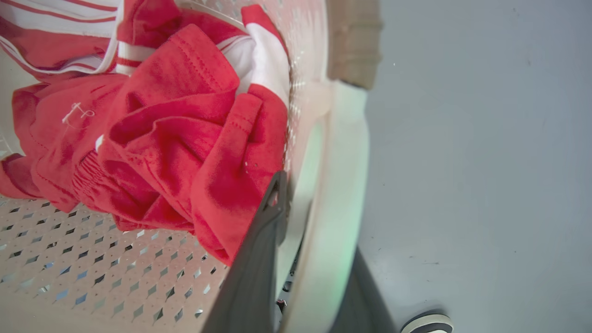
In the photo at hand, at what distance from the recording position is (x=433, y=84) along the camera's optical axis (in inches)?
10.39

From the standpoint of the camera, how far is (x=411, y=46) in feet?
0.818

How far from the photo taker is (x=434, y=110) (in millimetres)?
275

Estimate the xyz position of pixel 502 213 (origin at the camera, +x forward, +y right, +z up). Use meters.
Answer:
(0.321, 0.303, -0.072)

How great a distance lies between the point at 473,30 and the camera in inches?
9.56

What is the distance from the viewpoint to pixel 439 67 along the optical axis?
0.845ft

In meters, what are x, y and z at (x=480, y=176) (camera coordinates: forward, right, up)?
(0.302, 0.254, -0.017)

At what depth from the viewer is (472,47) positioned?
0.249 m

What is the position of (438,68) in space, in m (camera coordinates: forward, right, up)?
(0.258, 0.167, 0.111)

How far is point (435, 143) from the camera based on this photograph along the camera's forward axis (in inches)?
11.40

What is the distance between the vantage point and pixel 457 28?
24.3 cm

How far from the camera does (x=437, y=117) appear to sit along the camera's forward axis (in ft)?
0.912
